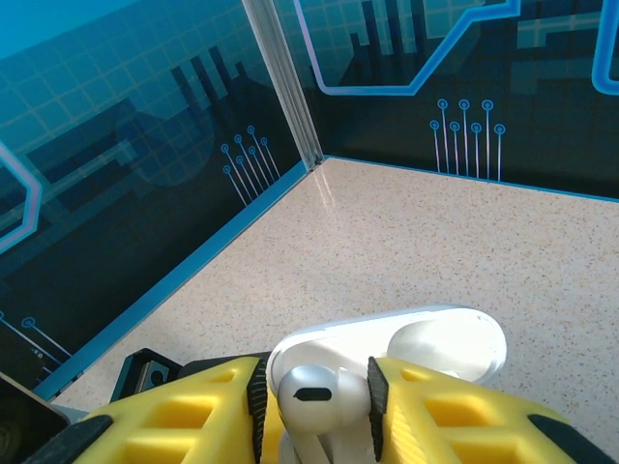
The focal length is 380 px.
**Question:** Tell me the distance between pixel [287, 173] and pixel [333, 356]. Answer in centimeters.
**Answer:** 82.1 centimeters

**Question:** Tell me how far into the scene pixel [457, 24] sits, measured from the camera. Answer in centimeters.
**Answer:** 53.2 centimeters

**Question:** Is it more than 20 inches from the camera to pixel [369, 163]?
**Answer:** yes

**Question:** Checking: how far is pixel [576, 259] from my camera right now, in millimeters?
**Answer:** 470 millimeters

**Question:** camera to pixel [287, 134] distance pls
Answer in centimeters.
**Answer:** 87.3 centimeters

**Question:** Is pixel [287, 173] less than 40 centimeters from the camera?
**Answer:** no

